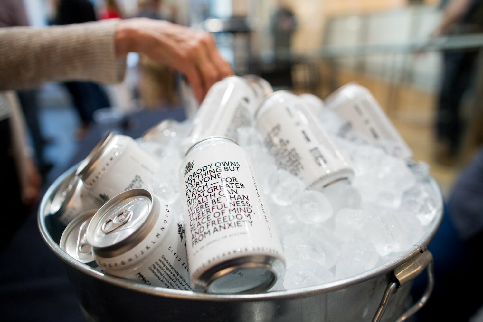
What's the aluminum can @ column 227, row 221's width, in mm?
62mm

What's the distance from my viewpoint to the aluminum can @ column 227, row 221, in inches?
9.9in

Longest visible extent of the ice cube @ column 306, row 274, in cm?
3.9cm

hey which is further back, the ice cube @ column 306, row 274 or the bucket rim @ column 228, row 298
the ice cube

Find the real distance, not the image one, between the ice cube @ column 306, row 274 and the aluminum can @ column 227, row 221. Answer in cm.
8.8cm

